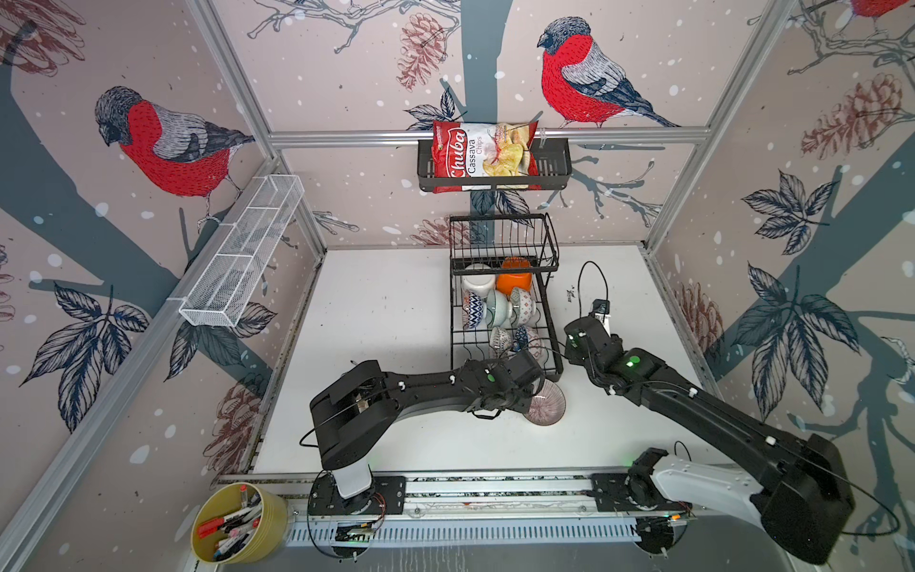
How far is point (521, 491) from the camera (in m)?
0.759
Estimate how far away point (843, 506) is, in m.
0.423
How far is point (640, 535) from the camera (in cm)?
70.2
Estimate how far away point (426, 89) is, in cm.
88.4
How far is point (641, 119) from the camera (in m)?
0.938
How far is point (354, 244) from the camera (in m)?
1.266
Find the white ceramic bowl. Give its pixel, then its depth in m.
(479, 279), 1.042 m
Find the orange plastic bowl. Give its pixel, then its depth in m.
(505, 282), 1.053 m
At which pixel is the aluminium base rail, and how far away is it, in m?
(512, 507), 0.735 m
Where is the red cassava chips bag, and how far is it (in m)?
(460, 150), 0.894 m
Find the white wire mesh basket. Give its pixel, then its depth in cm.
(222, 292), 71.7 cm
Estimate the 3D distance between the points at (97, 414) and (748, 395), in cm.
128.2
